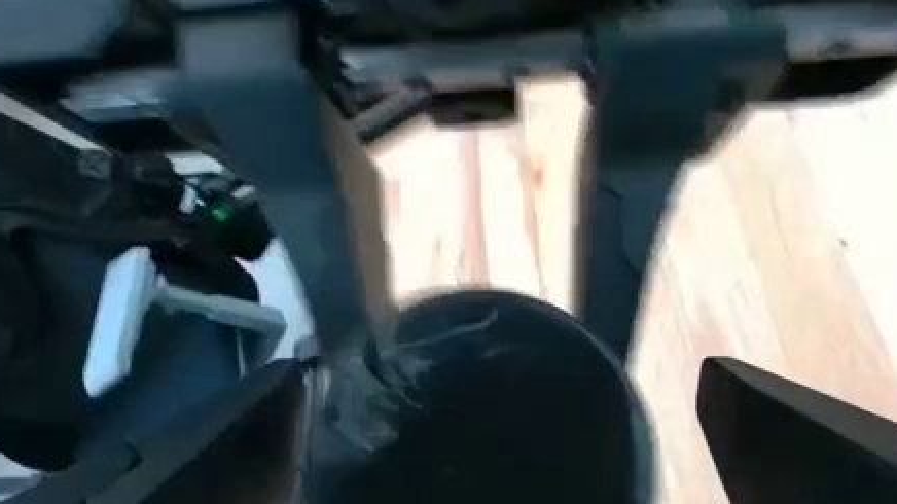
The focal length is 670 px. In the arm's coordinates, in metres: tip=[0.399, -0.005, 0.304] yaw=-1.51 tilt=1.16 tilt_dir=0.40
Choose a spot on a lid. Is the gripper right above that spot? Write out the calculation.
Lid: at (484, 461)
Going straight down, the gripper lands at: (499, 384)
Gap right in the picture ≈ 0.009 m (measured parallel to the ground, though from here the point appears left of the landing spot)
Gap up in the picture ≈ -0.022 m
Picture right, in the arm's axes = (cos(yaw), sin(yaw)) = (cos(-1.51), sin(-1.51)) = (0.061, -0.998)
Picture up, in the arm's axes = (-sin(yaw), cos(yaw)) = (0.998, 0.061)
Move = gap right * picture right + gap up * picture up = 0.009 * (0.061, -0.998) + (-0.022) * (0.998, 0.061) = (-0.021, -0.010) m
Target = tip + move = (0.399, -0.005) + (-0.021, -0.010) = (0.378, -0.015) m
Distance to move = sqrt((-0.021)^2 + (-0.010)^2) = 0.023 m
Lined up (within 0.02 m)? 0.023 >= 0.02, so no
